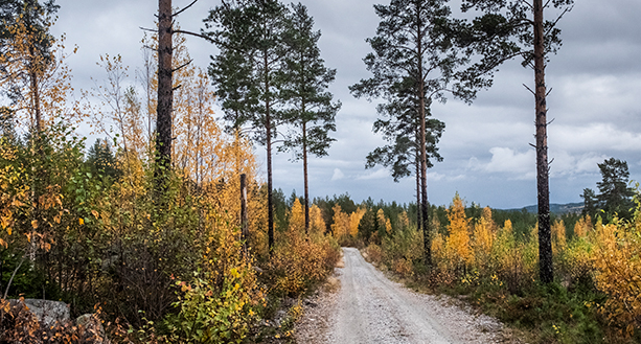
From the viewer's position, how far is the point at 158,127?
7781mm

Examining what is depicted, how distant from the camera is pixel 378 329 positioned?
8.43 metres

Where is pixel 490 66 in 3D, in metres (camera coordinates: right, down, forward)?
(5.09, -3.14, 10.51)

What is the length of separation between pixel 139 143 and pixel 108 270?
11385 millimetres

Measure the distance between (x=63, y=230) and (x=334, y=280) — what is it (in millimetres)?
11963

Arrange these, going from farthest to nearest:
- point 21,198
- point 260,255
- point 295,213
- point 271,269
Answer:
point 295,213 → point 260,255 → point 271,269 → point 21,198

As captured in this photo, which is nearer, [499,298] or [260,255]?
[499,298]

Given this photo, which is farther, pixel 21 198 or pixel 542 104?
pixel 542 104

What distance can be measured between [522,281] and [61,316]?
36.1ft

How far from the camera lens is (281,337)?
779 centimetres

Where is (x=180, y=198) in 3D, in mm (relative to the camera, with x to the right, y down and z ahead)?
(-2647, 504, 6942)

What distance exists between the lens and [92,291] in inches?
243

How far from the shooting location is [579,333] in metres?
6.05

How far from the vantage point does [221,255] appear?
624 centimetres

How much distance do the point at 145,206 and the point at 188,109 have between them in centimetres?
1038

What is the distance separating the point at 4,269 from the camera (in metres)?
5.77

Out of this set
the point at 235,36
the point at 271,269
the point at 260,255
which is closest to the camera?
the point at 235,36

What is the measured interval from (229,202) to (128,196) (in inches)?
339

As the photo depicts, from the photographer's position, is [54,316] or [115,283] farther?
[115,283]

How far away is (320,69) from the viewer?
20.8m

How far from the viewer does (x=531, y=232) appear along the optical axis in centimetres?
2554

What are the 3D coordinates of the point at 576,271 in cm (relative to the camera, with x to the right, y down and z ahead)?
(920, 357, 1227)

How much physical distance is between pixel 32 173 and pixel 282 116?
514 inches
